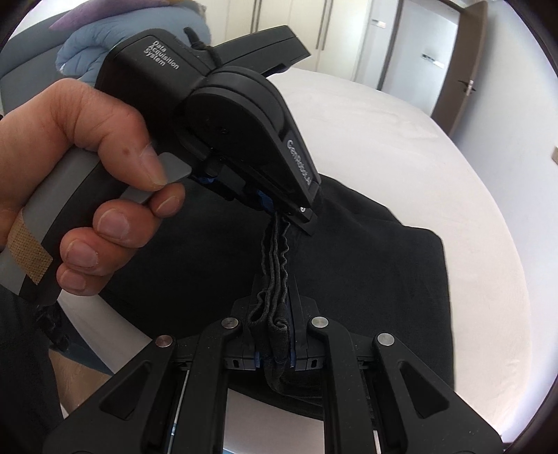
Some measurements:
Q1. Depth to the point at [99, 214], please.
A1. ~6.4 cm.

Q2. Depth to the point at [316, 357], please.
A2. ~6.3 cm.

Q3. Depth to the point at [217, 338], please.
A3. ~6.5 cm.

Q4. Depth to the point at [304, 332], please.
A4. ~7.3 cm.

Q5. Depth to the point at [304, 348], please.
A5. ~6.7 cm.

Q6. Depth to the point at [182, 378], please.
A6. ~5.5 cm.

